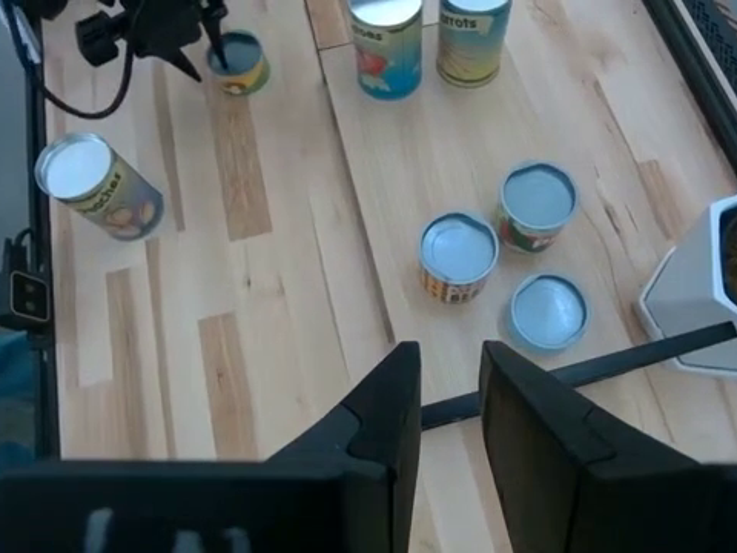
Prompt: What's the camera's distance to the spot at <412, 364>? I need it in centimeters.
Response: 9 centimetres

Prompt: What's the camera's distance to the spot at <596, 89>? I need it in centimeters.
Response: 55 centimetres

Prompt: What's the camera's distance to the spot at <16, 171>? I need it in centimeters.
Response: 163 centimetres

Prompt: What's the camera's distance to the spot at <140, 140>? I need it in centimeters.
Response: 59 centimetres

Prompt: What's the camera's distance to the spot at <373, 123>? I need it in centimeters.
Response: 51 centimetres

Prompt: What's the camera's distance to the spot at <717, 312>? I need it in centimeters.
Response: 34 centimetres

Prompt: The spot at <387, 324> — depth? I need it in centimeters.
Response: 49 centimetres

